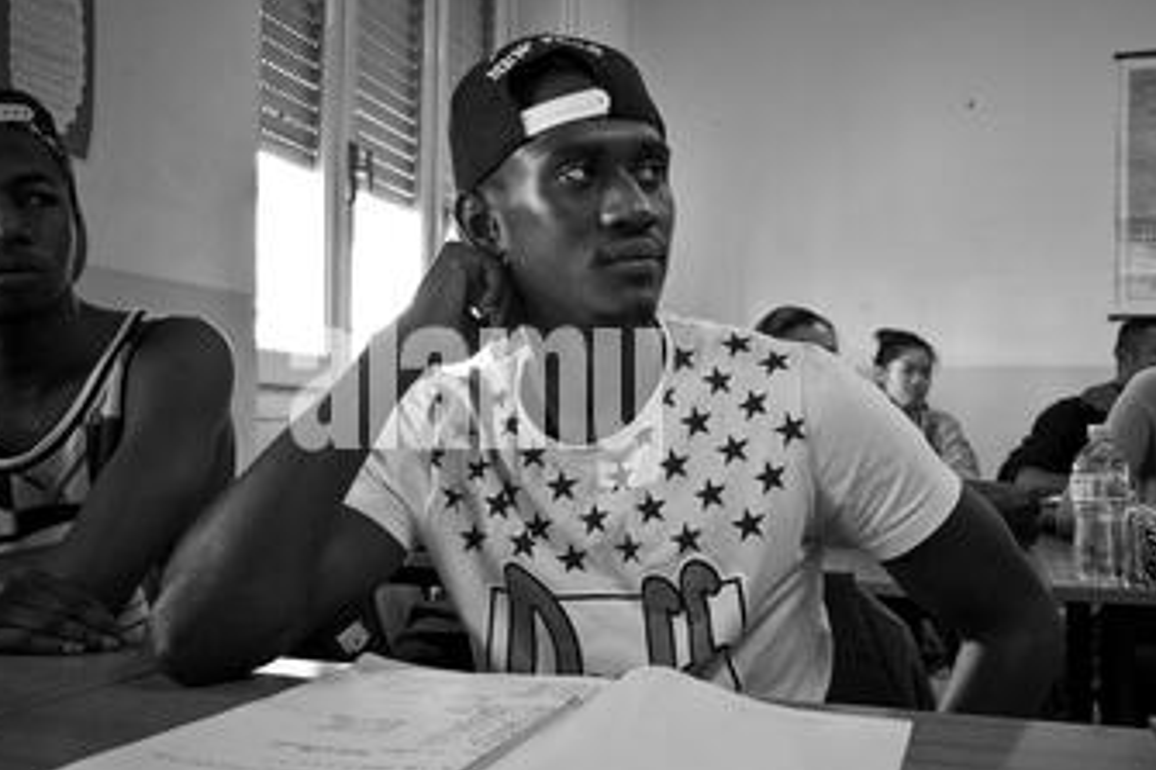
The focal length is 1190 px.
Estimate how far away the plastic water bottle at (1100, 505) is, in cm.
213.9
